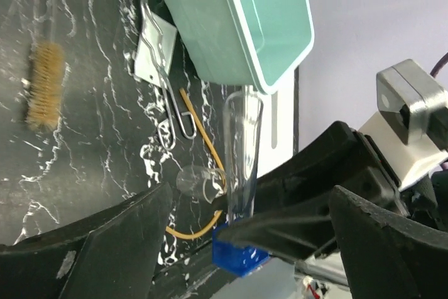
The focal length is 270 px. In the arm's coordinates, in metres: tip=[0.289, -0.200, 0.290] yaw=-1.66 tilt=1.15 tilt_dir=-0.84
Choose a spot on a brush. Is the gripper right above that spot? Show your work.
Brush: pixel (43, 118)
Spot straight below the gripper: (42, 148)
Gap right in the picture ≈ -0.004 m
Gap up in the picture ≈ 0.033 m
Picture right, in the arm's axes = (cos(yaw), sin(yaw)) = (cos(-1.66), sin(-1.66)) = (-0.089, -0.996)
Picture up, in the arm's axes = (-sin(yaw), cos(yaw)) = (0.996, -0.089)
Move = gap right × picture right + gap up × picture up = -0.004 × (-0.089, -0.996) + 0.033 × (0.996, -0.089) = (0.033, 0.001) m
New position = tip + move = (0.289, -0.200) + (0.033, 0.001) = (0.322, -0.199) m
Distance to move = √(0.033² + 0.001²) = 0.033 m
Lined up (within 0.02 m)? 0.033 ≥ 0.02, so no
